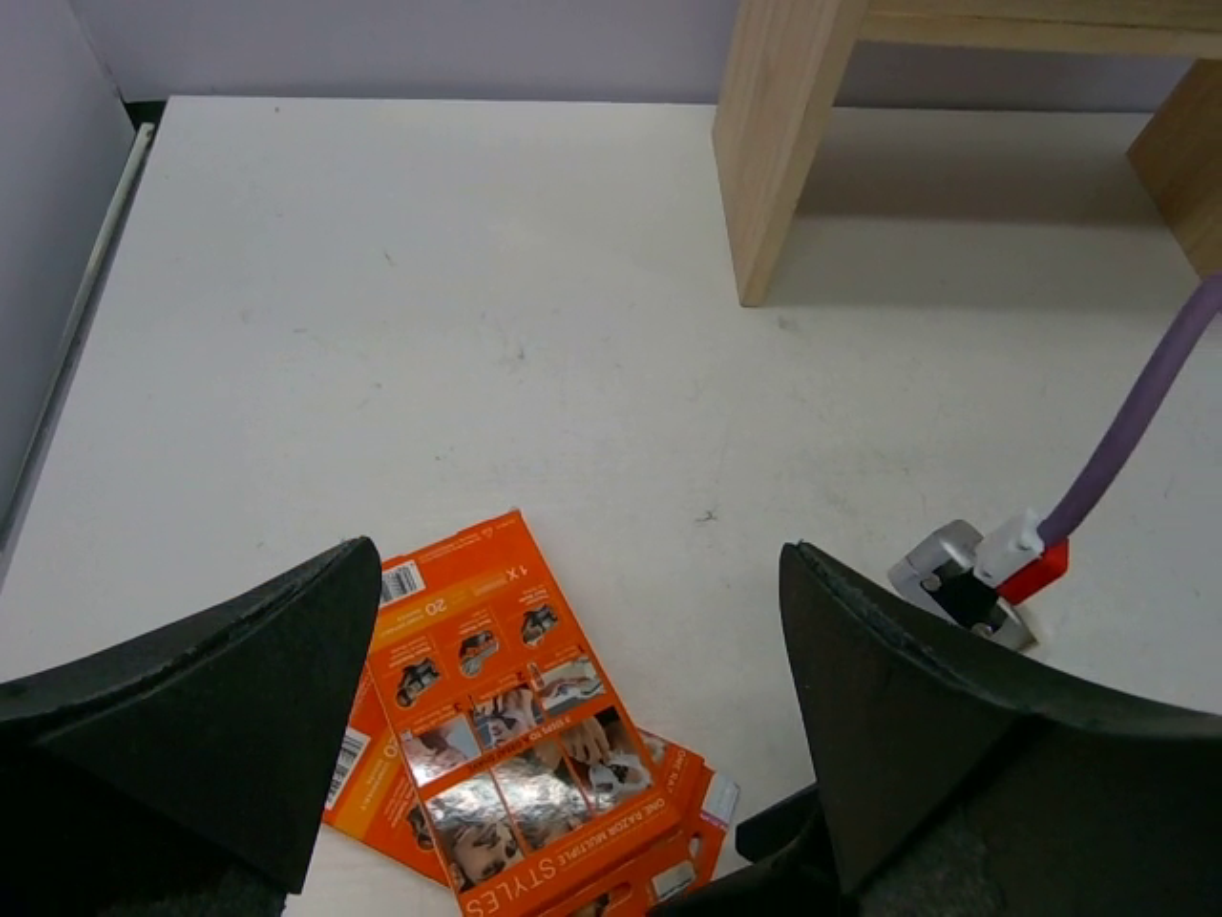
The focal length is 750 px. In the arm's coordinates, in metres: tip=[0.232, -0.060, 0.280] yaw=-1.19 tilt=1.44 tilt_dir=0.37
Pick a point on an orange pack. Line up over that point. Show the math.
Orange pack: pixel (541, 793)
Spot straight below the gripper: (561, 761)
Gap right in the picture ≈ -0.008 m
Gap up in the picture ≈ -0.014 m
Picture right, in the arm's axes = (cos(yaw), sin(yaw)) = (cos(-1.19), sin(-1.19)) = (0.372, -0.928)
Picture up, in the arm's axes = (-sin(yaw), cos(yaw)) = (0.928, 0.372)
Move = gap right * picture right + gap up * picture up = -0.008 * (0.372, -0.928) + (-0.014) * (0.928, 0.372) = (-0.016, 0.002) m
New position = tip + move = (0.232, -0.060) + (-0.016, 0.002) = (0.216, -0.058) m
Length of the move = sqrt((-0.016)^2 + 0.002^2) = 0.016 m
Lined up to begin with (within 0.02 m)? 0.016 < 0.02, so yes
